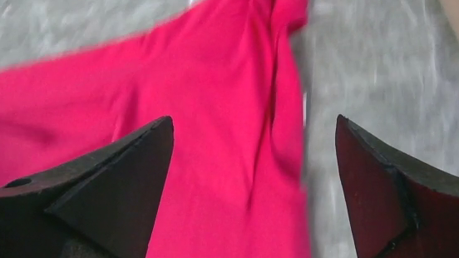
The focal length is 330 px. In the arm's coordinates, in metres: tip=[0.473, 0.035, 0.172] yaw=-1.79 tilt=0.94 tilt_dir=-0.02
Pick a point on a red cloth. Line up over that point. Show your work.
Red cloth: pixel (214, 68)
Going straight down, the gripper lands at: (301, 111)
Error right in the picture ≈ -0.083 m
Error up in the picture ≈ 0.039 m
Picture right, in the arm's axes = (cos(yaw), sin(yaw)) = (cos(-1.79), sin(-1.79)) = (-0.217, -0.976)
Picture up, in the arm's axes = (-sin(yaw), cos(yaw)) = (0.976, -0.217)
Move = error right × picture right + error up × picture up = -0.083 × (-0.217, -0.976) + 0.039 × (0.976, -0.217) = (0.056, 0.073) m
Target = tip + move = (0.473, 0.035) + (0.056, 0.073) = (0.529, 0.108) m
Distance to move = √(0.056² + 0.073²) = 0.092 m
Lined up already (within 0.02 m)? 0.092 ≥ 0.02, so no
